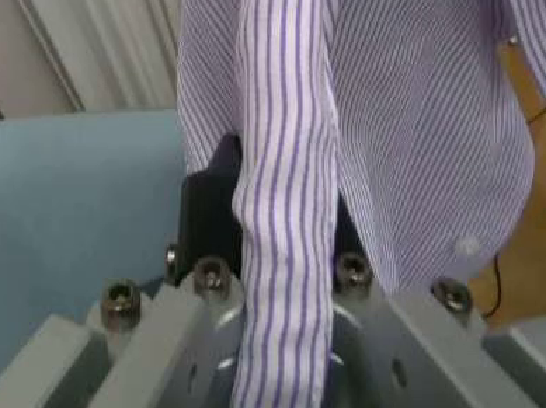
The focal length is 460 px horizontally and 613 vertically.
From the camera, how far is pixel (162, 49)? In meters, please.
Pixel (162, 49) sits about 1.307 meters away.

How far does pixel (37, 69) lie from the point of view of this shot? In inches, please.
It's roughly 41.1 inches from the lens.

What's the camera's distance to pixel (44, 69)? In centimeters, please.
108.0 centimeters.

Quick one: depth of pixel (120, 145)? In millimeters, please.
Close to 663 millimeters.

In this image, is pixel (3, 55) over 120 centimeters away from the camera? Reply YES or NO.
NO.

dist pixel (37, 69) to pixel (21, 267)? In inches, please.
That's roughly 20.8 inches.

